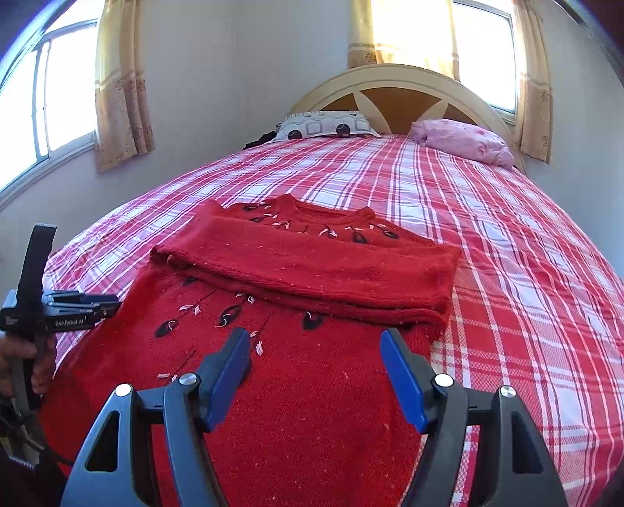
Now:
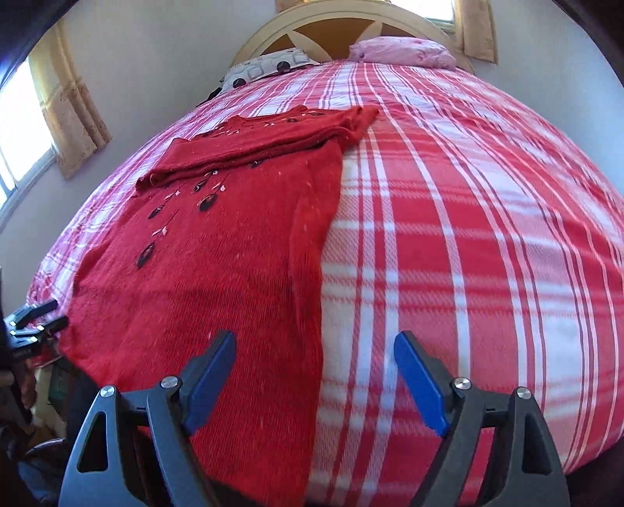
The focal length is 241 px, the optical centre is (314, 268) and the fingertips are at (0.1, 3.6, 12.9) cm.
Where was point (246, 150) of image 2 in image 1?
[299, 290]
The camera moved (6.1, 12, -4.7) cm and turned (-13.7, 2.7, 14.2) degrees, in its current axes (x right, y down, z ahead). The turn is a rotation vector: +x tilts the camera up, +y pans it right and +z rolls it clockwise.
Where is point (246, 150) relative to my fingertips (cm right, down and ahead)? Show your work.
In image 1: (299, 290)
Lens distortion: too large to triangulate
Depth ~ 26.5 cm
Right of the camera ~ -8.4 cm
Down from the camera ~ -14.8 cm
From the fingertips = (right, down, depth) - fingertips = (-8.4, -14.8, 26.5) - (0.1, 3.6, 12.9) = (-8.5, -18.4, 13.6) cm
Between the fingers? no
